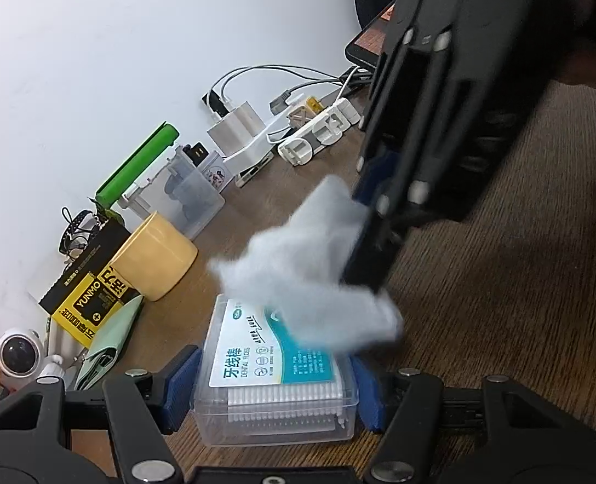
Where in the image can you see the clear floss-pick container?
[278, 386]

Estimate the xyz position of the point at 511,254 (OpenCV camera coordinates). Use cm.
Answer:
(8.9, 0.4, 15.4)

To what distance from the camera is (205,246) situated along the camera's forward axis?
1.713ft

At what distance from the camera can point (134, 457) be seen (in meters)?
0.06

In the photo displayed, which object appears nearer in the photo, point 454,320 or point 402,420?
point 402,420

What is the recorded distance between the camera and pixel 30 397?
0.08 metres

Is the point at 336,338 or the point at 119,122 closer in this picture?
the point at 336,338

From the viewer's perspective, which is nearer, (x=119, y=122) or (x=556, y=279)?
(x=556, y=279)

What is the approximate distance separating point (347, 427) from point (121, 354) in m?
0.39

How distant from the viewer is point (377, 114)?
0.521 feet

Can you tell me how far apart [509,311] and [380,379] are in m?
0.06

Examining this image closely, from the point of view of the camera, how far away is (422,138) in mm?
114

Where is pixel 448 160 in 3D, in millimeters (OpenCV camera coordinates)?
(38, -21, 98)

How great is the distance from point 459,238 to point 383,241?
67 millimetres

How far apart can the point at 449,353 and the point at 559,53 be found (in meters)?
0.11

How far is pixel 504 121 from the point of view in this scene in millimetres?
87

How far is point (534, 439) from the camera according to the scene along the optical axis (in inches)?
2.49

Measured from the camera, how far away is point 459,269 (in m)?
0.17
